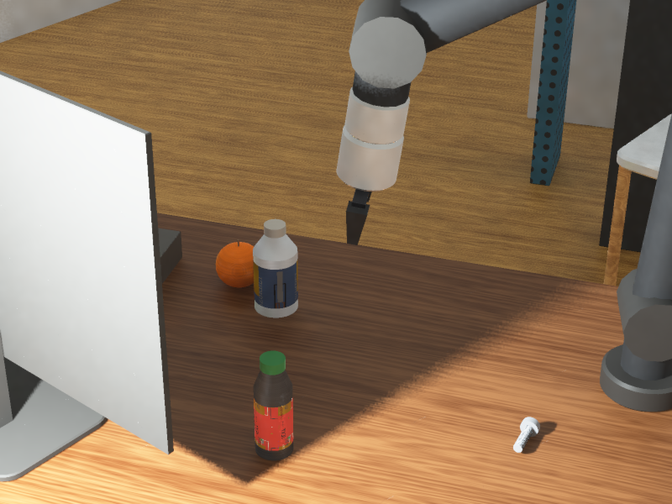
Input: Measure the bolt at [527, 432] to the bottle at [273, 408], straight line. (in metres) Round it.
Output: 0.3 metres
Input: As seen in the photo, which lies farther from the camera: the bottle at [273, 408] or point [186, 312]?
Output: point [186, 312]
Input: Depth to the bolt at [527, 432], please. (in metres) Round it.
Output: 1.6 metres
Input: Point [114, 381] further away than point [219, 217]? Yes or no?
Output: no
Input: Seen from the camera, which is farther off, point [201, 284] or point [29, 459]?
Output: point [201, 284]
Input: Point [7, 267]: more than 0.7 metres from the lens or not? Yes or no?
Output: yes
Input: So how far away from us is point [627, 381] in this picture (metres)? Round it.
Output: 1.6 metres
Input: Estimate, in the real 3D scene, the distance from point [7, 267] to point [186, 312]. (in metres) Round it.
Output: 0.4 metres
